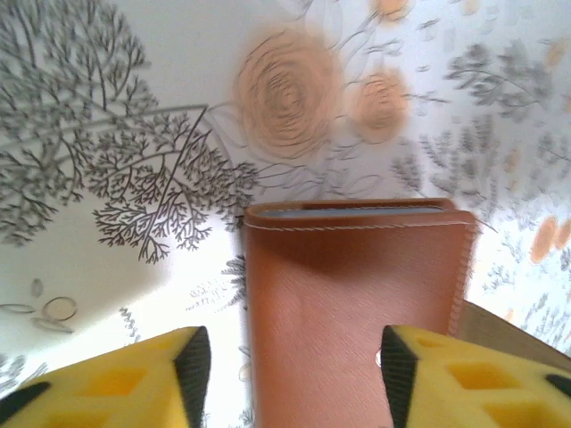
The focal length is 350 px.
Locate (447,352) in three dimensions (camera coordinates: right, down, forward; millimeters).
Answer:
(33, 29, 73)

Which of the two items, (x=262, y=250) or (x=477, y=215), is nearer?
(x=262, y=250)

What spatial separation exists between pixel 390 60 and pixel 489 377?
0.11 m

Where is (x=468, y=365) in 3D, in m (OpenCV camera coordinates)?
(0.037, 0.031, 0.070)

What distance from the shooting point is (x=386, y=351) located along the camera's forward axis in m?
0.09

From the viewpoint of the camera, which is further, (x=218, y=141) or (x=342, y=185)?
(x=342, y=185)

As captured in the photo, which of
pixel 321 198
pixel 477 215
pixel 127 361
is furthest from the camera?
pixel 477 215

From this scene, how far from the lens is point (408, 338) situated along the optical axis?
0.261ft

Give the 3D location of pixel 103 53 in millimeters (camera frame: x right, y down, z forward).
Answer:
(-44, -38, 82)

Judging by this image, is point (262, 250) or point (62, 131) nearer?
point (62, 131)

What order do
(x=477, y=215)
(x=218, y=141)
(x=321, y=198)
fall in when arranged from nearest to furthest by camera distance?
(x=218, y=141), (x=321, y=198), (x=477, y=215)

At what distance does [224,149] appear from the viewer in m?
0.10

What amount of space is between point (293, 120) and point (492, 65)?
0.12m

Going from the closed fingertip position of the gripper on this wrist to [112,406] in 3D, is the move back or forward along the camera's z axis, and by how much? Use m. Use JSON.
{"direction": "back", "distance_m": 0.036}

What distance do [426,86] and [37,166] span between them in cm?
14.1

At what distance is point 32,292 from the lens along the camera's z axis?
8.8 cm

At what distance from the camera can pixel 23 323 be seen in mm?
89

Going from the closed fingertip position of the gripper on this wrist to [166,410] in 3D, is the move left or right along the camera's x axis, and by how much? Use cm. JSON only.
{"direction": "left", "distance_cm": 2.5}

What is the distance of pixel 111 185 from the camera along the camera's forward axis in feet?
0.30

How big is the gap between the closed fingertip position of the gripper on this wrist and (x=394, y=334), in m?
0.03

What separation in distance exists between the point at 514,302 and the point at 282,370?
23.8 cm

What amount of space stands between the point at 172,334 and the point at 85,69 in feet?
0.22

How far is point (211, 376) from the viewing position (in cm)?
12.7

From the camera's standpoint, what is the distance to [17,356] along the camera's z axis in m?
0.09

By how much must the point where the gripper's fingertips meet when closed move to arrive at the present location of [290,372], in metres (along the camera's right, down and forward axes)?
(-0.001, 0.021, 0.027)

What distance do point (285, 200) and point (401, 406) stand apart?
0.233 ft

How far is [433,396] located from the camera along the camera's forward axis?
2.41 inches
